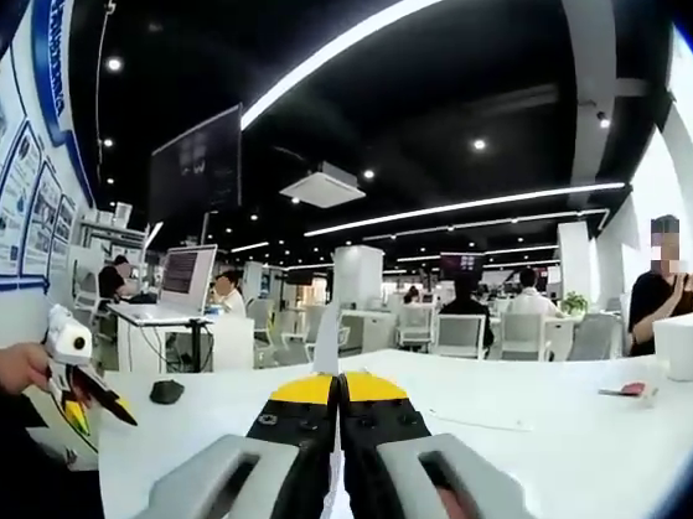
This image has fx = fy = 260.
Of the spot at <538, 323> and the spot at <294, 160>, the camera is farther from the spot at <294, 160>.
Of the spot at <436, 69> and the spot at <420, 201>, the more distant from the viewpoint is the spot at <420, 201>.
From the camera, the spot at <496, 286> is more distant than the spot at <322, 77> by 3.23 meters.
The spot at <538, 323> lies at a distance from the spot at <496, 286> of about 3.89 meters.
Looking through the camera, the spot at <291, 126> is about 2.72 meters away.
